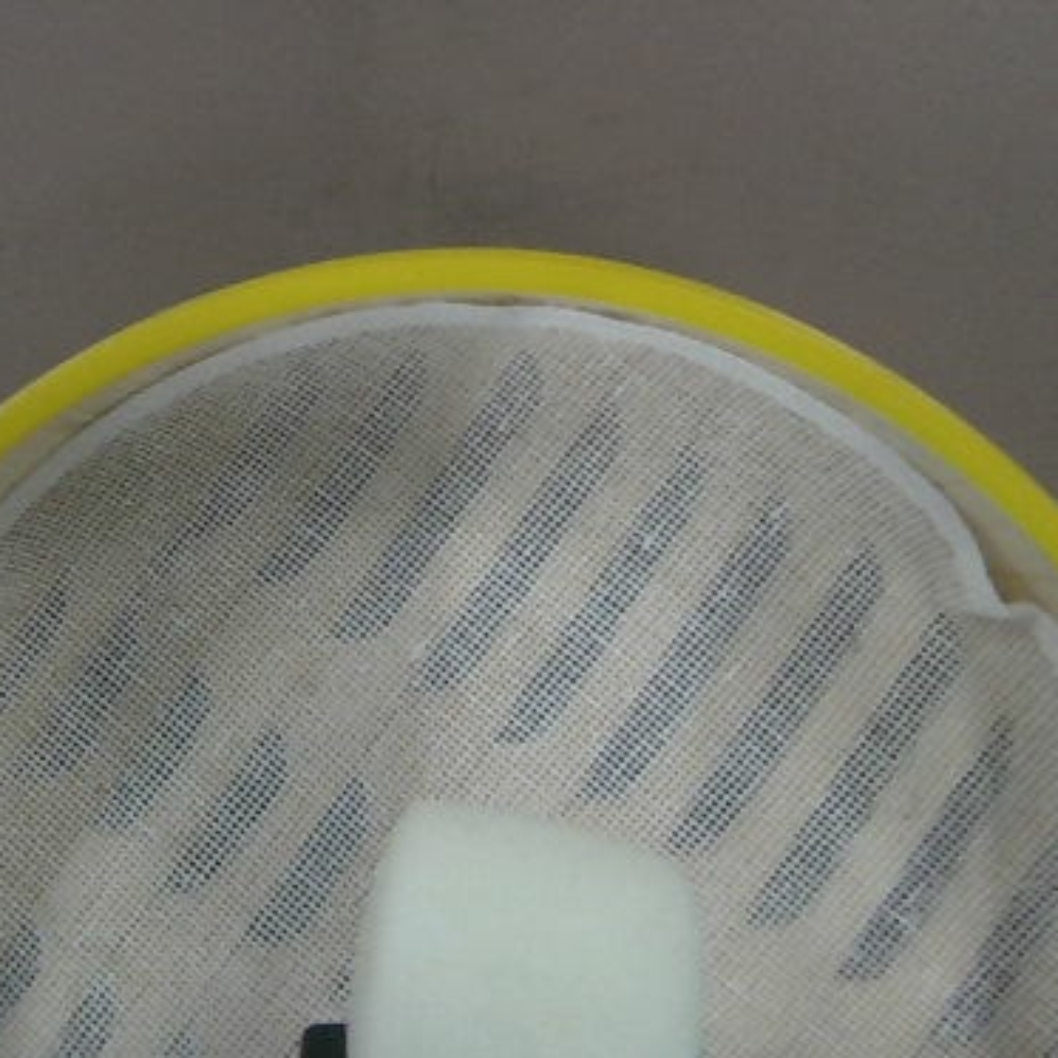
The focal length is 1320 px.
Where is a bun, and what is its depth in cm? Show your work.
Position in the image: (531, 943)
Endpoints: (361, 934), (699, 934)
Apparent span = 699 − 361 = 338 px
Real span ≈ 3.2 cm
Distance from the camera = focal length × real span / apparent span = 1320 × 3.2 / 338 = 12.5 cm
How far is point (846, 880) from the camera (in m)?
0.204
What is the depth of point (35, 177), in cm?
25.5
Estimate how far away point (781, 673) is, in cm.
20.9
